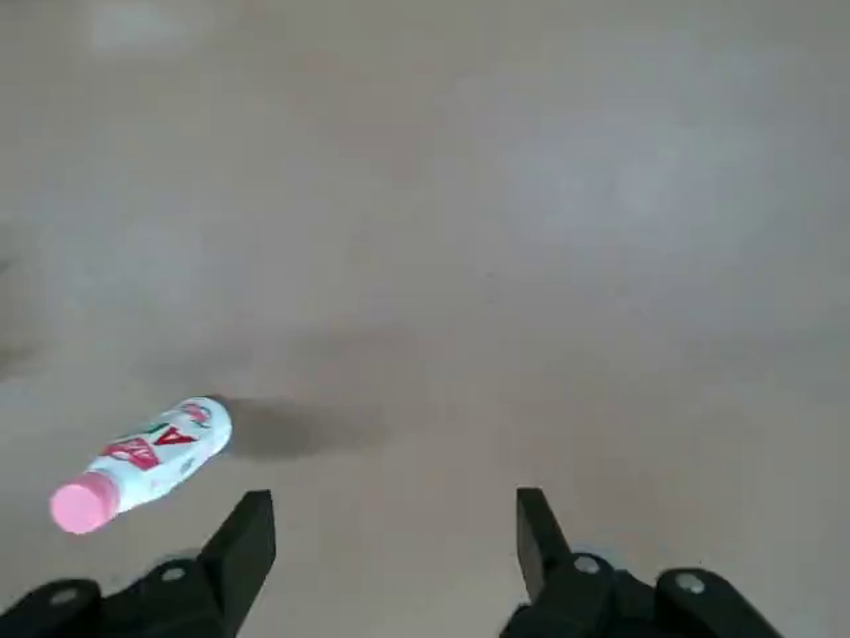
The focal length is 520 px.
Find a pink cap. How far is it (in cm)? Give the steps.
Pixel: (84, 504)
Opposite edges: (72, 481), (99, 527)
Span in pixels = √((99 - 72)² + (527 - 481)²) = 53 px
Physical span ≈ 3.8 cm
Depth = focal length · physical span / span in pixels = 520 · 3.8 / 53 = 37.3 cm
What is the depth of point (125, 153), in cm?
54.2
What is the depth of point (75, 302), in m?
0.56
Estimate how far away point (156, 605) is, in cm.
9.2
